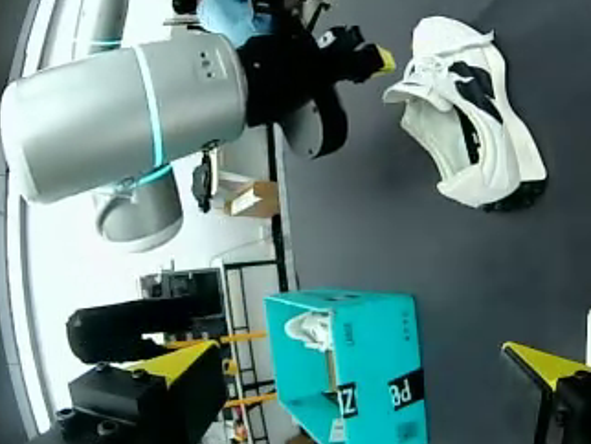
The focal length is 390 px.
For the spot at pixel (564, 342) and the spot at pixel (92, 134), which is farther from the camera? The spot at pixel (564, 342)
What's the distance from my viewpoint to the spot at pixel (210, 162)? Around 3113 mm
Judge whether the spot at pixel (156, 349) lies more than 4000 mm away from the camera. No
What depth would a depth sensor at the camera report for the spot at pixel (577, 235)? Around 327 mm
need distance the spot at pixel (564, 342) to the spot at pixel (210, 162) Around 3012 mm
How much is the distance from the spot at pixel (241, 261) to the spot at pixel (577, 235)? Around 3311 mm
What's the straight distance from the spot at pixel (156, 349) over to the spot at pixel (92, 134)? Around 2138 mm
I want to know how far the spot at pixel (241, 261) is from the camera. Around 3524 mm
